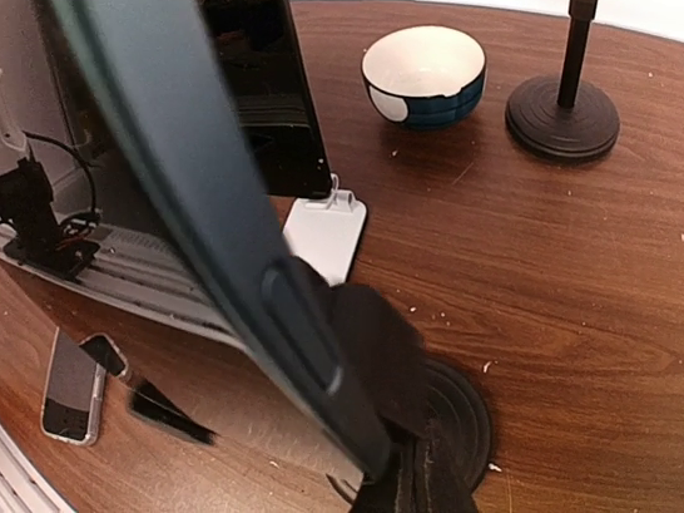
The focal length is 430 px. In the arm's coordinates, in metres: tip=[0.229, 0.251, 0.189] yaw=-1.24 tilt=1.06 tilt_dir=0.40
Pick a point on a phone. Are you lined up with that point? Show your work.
Phone: at (244, 8)
Going straight down, the gripper lands at: (450, 464)
Error right in the picture: about -0.076 m
Error up in the picture: about 0.179 m
Picture right, in the arm's axes = (cos(yaw), sin(yaw)) = (cos(-1.24), sin(-1.24)) = (0.325, -0.946)
Picture up, in the arm's axes = (-sin(yaw), cos(yaw)) = (0.946, 0.325)
Move = error right * picture right + error up * picture up = -0.076 * (0.325, -0.946) + 0.179 * (0.946, 0.325) = (0.145, 0.130) m
Goal = tip + move = (0.229, 0.251) + (0.145, 0.130) = (0.374, 0.381) m
Length of the move = sqrt(0.145^2 + 0.130^2) = 0.195 m
Lined up (within 0.02 m)? 0.195 >= 0.02, so no
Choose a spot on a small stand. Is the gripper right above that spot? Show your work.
Small stand: at (322, 230)
Going straight down, the gripper lands at: (450, 464)
Error right in the picture: about -0.093 m
Error up in the picture: about 0.179 m
Picture right, in the arm's axes = (cos(yaw), sin(yaw)) = (cos(-1.24), sin(-1.24)) = (0.325, -0.946)
Picture up, in the arm's axes = (-sin(yaw), cos(yaw)) = (0.946, 0.325)
Move = error right * picture right + error up * picture up = -0.093 * (0.325, -0.946) + 0.179 * (0.946, 0.325) = (0.139, 0.146) m
Goal = tip + move = (0.229, 0.251) + (0.139, 0.146) = (0.368, 0.397) m
Length of the move = sqrt(0.139^2 + 0.146^2) = 0.202 m
Lined up (within 0.02 m)? 0.202 >= 0.02, so no
